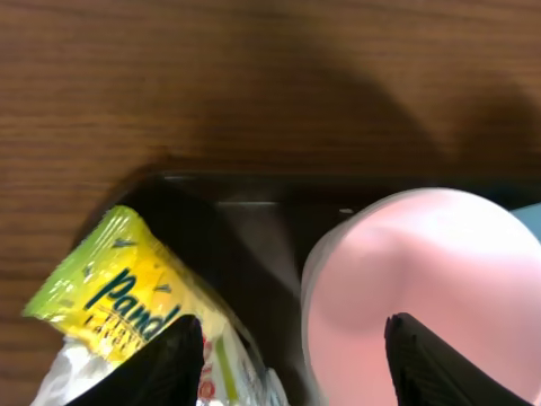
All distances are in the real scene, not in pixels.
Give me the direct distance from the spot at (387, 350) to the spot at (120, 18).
It's about 19.0 centimeters.
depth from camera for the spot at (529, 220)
12.9 centimeters from the camera.
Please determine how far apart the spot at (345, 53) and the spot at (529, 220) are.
11.8 centimeters
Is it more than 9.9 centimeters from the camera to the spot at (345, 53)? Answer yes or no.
yes
